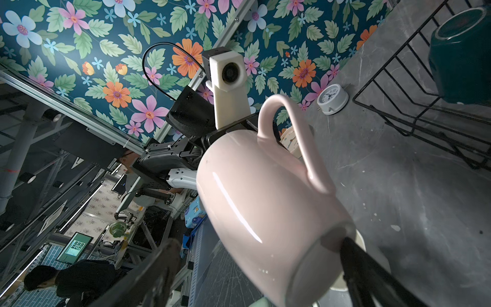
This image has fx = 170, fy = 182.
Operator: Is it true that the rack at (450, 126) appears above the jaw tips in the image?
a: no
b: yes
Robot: b: yes
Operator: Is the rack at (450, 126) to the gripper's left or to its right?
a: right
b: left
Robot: a: right
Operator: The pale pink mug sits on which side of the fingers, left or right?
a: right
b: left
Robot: a: right
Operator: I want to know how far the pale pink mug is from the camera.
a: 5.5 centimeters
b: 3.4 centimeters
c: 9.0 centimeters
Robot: c: 9.0 centimeters
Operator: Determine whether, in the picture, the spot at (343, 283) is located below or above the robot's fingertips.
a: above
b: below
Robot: b: below
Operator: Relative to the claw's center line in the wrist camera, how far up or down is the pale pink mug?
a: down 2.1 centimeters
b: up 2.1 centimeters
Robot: b: up 2.1 centimeters
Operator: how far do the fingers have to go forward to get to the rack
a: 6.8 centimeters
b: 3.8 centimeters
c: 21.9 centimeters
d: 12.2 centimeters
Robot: c: 21.9 centimeters
